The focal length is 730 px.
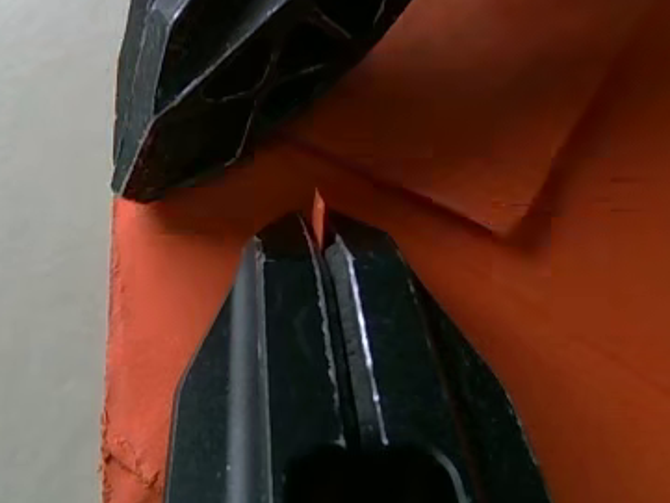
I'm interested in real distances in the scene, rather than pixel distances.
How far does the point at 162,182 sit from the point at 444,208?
39mm

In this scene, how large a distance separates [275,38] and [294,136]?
2.5 centimetres

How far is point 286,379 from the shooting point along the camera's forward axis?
6.3 centimetres

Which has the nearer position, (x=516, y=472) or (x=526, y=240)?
(x=516, y=472)

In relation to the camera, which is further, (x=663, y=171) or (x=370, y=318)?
(x=663, y=171)

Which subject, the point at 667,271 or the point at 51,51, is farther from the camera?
the point at 51,51

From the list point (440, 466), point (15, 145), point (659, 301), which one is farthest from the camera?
point (15, 145)

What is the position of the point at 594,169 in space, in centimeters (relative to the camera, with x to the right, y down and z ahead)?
(3.4, -1.1, 10.1)

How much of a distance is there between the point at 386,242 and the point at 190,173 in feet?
0.104

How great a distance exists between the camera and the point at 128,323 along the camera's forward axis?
0.099m

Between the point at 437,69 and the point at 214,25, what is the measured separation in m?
0.038

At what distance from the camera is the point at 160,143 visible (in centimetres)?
9.4

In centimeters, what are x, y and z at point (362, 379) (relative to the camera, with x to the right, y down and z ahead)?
(0.2, 1.1, 6.5)

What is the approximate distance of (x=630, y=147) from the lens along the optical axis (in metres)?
0.102

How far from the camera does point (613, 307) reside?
94 millimetres

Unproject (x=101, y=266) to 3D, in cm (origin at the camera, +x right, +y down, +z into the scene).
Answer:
(-3.4, 0.2, 10.6)

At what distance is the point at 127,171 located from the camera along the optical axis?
0.319 feet

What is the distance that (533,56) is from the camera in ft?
0.355

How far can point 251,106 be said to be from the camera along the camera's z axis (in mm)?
94

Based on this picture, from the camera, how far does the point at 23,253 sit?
10.9 cm

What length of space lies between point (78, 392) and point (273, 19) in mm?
56

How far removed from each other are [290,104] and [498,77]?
3.2cm

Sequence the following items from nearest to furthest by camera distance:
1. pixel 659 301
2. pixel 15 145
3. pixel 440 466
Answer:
pixel 440 466 → pixel 659 301 → pixel 15 145
